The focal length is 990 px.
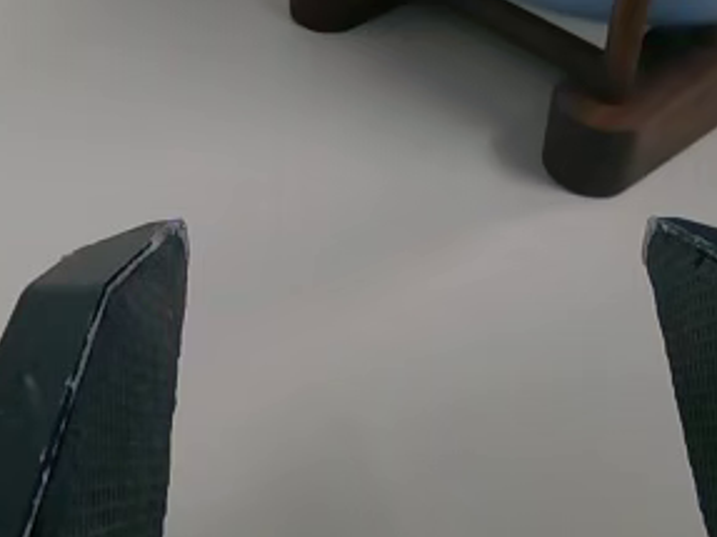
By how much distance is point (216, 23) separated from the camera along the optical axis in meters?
0.269

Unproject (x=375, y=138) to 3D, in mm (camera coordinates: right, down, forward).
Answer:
(4, -31, 233)

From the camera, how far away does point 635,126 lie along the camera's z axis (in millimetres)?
213

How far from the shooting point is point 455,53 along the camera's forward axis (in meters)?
0.262

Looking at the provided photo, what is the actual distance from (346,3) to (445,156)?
62 millimetres

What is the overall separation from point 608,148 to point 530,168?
2.0 centimetres

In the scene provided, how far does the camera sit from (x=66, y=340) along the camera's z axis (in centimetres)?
7.1

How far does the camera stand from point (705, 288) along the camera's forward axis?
0.296 feet

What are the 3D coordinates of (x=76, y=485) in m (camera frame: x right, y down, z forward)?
(-0.019, 0.014, 0.067)

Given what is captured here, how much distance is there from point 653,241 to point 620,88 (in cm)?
11.9

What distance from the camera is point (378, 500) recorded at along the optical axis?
0.142 meters

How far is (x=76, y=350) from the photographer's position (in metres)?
0.070

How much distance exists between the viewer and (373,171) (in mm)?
224

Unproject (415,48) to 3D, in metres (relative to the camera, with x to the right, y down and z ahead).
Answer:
(0.016, -0.059, 0.263)

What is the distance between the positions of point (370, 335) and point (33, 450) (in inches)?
4.78

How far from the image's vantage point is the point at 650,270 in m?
0.106
